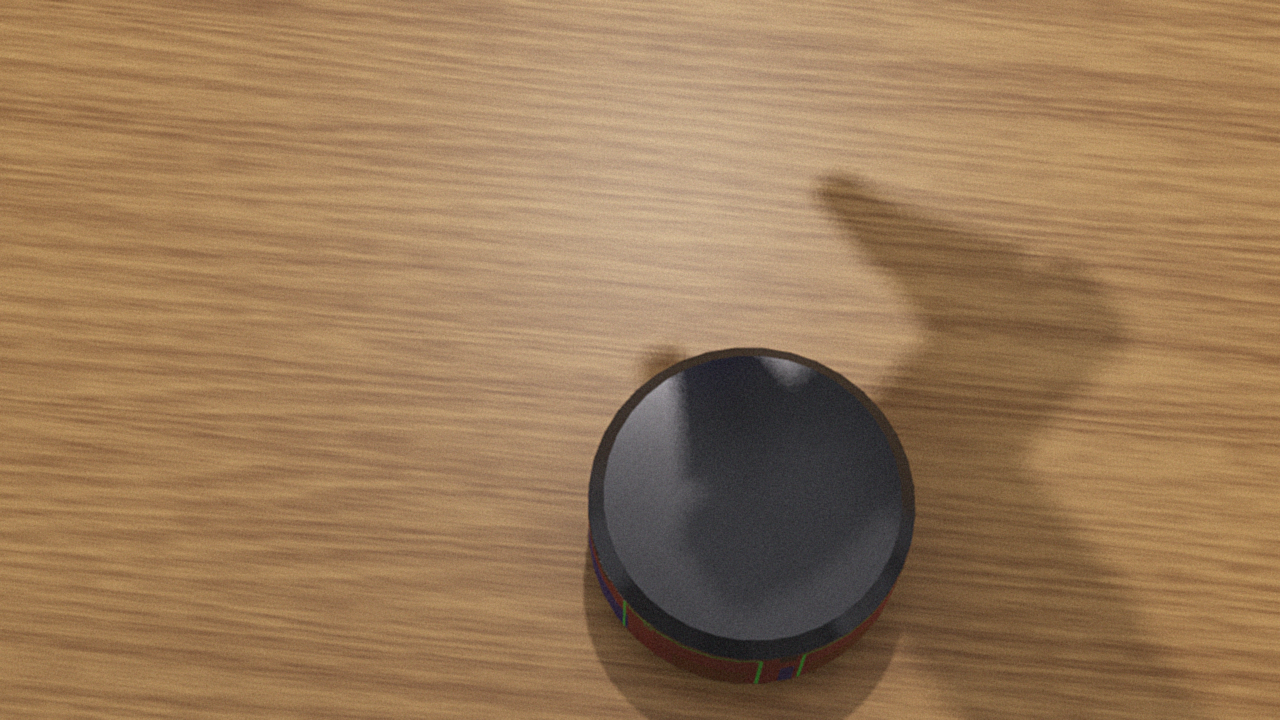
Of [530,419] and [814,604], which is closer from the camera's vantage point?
[814,604]

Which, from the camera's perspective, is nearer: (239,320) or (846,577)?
(846,577)

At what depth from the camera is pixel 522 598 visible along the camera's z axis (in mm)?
601

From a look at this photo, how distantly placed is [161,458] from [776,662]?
0.589ft

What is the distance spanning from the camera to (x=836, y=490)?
22.68 inches

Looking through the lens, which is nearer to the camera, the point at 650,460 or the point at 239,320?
the point at 650,460

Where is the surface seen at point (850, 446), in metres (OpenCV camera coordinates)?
(0.055, 0.022, 0.581)

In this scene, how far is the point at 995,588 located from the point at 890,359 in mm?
71

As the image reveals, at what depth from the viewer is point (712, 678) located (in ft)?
1.93

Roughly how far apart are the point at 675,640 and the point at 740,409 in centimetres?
6.3

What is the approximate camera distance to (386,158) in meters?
0.65

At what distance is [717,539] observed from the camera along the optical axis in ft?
1.87

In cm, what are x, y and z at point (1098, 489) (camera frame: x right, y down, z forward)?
(12.6, 3.6, 61.4)

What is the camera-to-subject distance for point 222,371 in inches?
24.54

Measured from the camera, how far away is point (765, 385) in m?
0.59

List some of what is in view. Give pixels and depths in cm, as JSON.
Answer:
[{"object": "can", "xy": [749, 514], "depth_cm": 57.4}]

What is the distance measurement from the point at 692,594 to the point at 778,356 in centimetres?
6.9

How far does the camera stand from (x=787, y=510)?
1.883ft
